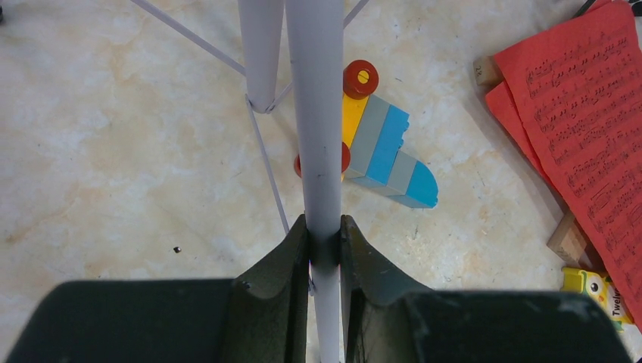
### How far into the scene is the spot at pixel x=430, y=227, counting from the camera?
30.0 cm.

### Tell me which of the spot at pixel x=623, y=206 and the spot at pixel x=260, y=135 is more distant from the lens.
The spot at pixel x=623, y=206.

### Distance of the spot at pixel x=400, y=133 relative to the spot at pixel x=272, y=47?
13.1 cm.

### farther from camera: the spot at pixel x=269, y=173 or the spot at pixel x=272, y=47?
The spot at pixel x=269, y=173.

